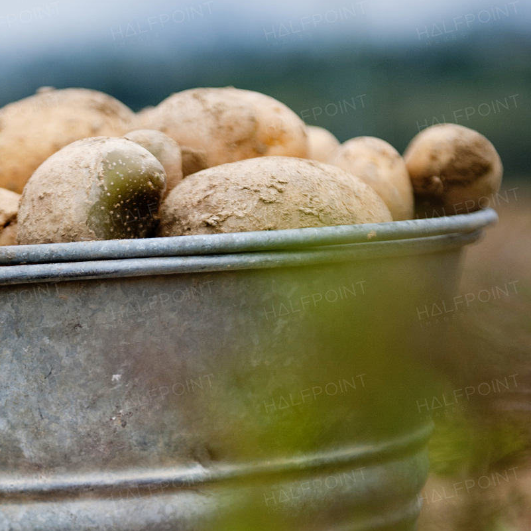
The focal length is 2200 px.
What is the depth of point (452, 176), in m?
0.81
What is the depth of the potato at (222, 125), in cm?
79.9
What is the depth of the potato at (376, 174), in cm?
79.9
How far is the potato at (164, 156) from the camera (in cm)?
77.6
